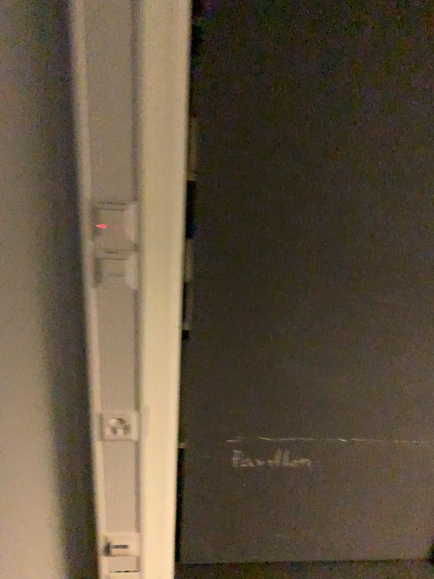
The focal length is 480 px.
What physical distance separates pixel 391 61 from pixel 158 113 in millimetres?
508

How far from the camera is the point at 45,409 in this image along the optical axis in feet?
4.00

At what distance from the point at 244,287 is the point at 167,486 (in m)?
0.64

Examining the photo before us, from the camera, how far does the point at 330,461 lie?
147 cm

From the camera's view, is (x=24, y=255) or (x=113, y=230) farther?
(x=24, y=255)

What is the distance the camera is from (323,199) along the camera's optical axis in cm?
113

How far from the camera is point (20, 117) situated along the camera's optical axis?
953mm

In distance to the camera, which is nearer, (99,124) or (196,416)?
(99,124)

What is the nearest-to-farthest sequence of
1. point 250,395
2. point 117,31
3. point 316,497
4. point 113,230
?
1. point 117,31
2. point 113,230
3. point 250,395
4. point 316,497

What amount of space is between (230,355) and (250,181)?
463 mm

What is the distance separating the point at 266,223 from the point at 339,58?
1.25 feet

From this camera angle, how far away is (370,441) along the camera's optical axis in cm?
145

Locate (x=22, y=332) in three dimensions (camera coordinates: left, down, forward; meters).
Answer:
(0.46, 0.12, 1.13)

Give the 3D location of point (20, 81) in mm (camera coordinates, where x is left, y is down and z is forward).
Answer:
(378, -389, 930)

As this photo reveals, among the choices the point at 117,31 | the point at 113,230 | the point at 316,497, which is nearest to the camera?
the point at 117,31

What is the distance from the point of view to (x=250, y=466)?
1441 mm

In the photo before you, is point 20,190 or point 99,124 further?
point 20,190

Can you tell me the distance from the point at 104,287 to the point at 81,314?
108mm

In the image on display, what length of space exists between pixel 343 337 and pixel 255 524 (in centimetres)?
71

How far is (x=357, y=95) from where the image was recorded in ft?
3.42

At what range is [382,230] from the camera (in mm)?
1167

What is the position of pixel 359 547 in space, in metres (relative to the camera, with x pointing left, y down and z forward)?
(-0.48, 0.89, 1.62)

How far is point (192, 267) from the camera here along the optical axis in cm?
117
